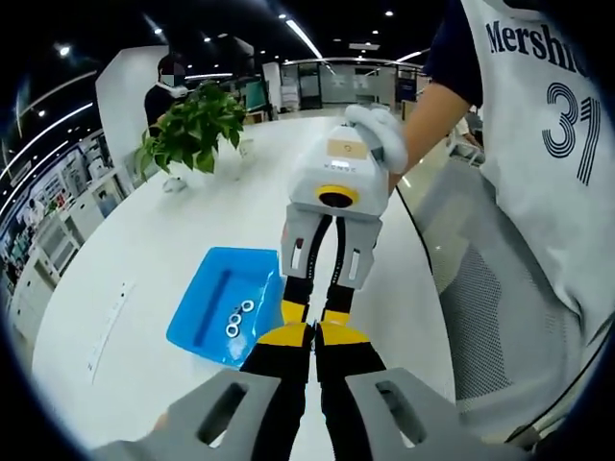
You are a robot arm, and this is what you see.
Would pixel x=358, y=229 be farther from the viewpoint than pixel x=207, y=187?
no

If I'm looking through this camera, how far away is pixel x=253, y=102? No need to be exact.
56 in

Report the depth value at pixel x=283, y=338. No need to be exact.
3 in

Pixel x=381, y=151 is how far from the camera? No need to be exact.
5 in

